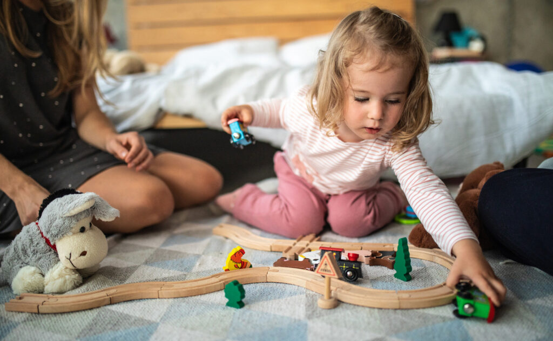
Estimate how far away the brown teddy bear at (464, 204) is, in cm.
84.6
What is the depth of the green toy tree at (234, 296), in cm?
64.1
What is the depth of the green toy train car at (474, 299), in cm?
58.4
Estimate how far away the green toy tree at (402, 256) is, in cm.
71.7
